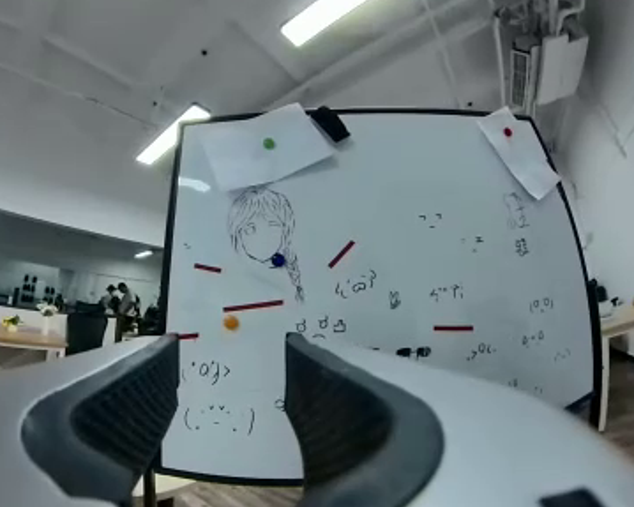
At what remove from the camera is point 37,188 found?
7.180 ft

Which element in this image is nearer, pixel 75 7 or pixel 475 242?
pixel 475 242

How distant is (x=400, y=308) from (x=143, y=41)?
9.923 feet

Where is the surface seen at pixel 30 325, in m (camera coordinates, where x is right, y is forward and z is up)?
(-2.690, 1.671, -0.897)

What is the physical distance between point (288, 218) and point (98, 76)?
319.7cm

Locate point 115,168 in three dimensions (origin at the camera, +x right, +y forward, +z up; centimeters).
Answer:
(-308.4, 320.1, 126.3)

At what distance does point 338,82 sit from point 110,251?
4.779 m

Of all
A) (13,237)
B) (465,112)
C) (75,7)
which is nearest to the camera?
(465,112)

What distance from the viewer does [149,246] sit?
4.052 meters

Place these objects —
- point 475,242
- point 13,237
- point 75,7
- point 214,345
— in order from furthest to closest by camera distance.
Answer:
point 13,237 → point 75,7 → point 475,242 → point 214,345

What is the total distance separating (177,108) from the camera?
2.725 meters

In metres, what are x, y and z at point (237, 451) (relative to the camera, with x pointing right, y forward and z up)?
(-0.132, 0.484, -0.410)

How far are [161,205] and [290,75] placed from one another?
3188 mm

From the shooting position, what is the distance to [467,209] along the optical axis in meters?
0.688

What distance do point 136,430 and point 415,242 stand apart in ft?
2.131

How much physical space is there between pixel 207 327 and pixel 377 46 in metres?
2.904

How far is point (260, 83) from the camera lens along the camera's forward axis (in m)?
2.649

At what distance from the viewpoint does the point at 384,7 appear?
75.75 inches

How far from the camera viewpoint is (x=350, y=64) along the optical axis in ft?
7.971

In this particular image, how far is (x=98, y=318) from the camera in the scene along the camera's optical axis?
2.427m

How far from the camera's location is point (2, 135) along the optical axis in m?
1.563

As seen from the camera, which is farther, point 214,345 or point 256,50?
point 256,50

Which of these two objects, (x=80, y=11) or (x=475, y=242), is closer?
(x=475, y=242)
